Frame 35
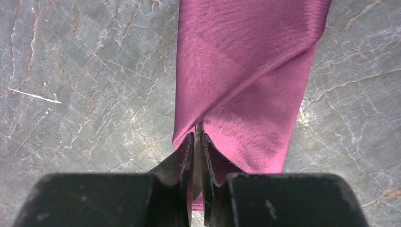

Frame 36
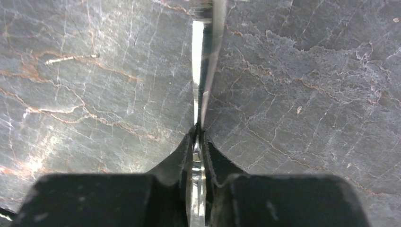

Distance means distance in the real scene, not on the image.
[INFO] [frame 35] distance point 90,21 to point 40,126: 14.8 centimetres.
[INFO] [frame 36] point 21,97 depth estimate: 13.7 centimetres.
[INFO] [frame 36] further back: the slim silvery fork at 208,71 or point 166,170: The slim silvery fork at 208,71.
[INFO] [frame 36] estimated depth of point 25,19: 11.7 centimetres.
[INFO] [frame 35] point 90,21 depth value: 16.8 centimetres.
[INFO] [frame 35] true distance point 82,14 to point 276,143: 18.7 centimetres.
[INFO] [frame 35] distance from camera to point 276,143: 15.5 centimetres.
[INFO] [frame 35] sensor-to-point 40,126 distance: 23.6 centimetres.
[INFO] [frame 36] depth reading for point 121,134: 15.1 centimetres.
